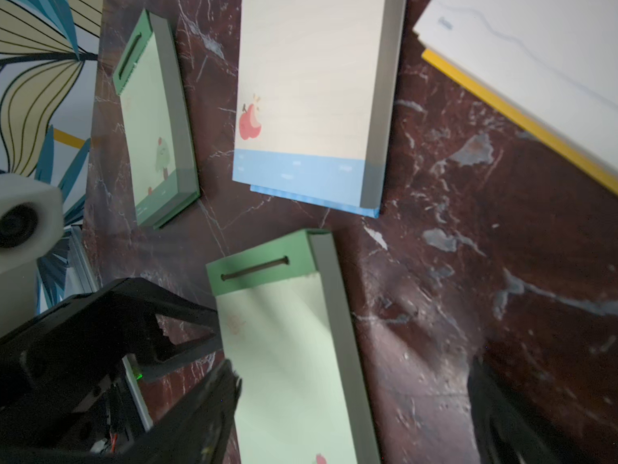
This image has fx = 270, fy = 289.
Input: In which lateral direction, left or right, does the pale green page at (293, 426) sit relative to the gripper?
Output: left
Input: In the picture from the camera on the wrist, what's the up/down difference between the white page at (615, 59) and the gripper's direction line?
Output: up by 90 millimetres
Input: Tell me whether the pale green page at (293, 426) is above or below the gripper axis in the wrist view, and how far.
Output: down by 55 millimetres
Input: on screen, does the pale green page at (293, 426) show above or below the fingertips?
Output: below
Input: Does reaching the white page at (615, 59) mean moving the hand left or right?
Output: right
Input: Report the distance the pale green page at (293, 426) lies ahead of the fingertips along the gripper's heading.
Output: 13 millimetres
